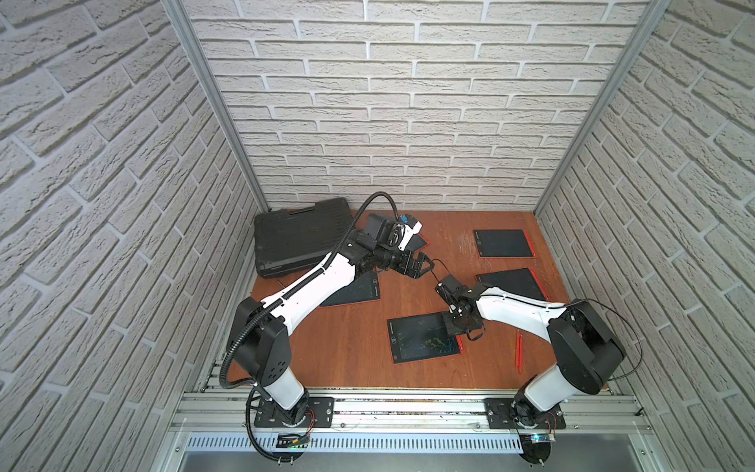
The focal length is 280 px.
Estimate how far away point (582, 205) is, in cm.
99.3
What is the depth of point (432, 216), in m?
1.223
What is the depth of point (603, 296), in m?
0.894
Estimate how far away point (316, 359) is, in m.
0.846
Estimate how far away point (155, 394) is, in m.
0.681
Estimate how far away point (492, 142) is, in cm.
102.5
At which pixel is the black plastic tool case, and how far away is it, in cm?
(294, 238), 106.4 cm
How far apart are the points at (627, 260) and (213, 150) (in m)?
1.269
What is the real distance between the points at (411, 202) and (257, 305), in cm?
88.6
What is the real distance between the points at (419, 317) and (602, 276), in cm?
58.9
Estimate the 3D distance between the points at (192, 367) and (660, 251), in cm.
128.8
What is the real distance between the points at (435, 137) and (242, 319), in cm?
84.2
